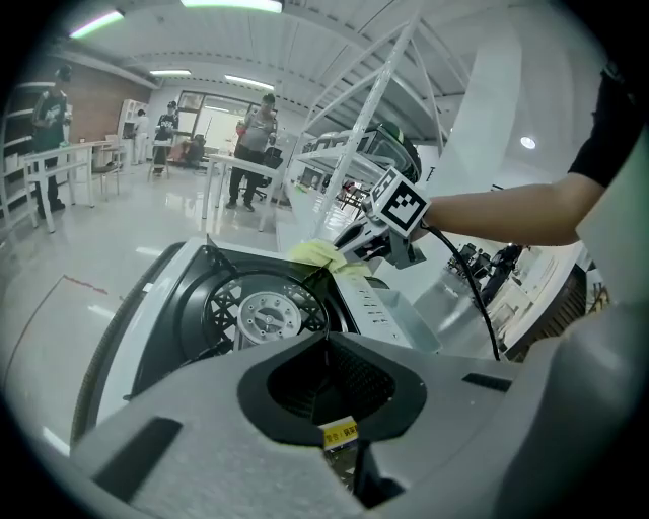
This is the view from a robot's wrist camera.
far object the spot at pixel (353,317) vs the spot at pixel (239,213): the spot at pixel (239,213)
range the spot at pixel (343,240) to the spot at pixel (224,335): 24 cm
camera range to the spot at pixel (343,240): 29 cm
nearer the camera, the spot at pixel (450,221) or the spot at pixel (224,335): the spot at pixel (224,335)
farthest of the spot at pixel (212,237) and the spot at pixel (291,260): the spot at pixel (212,237)
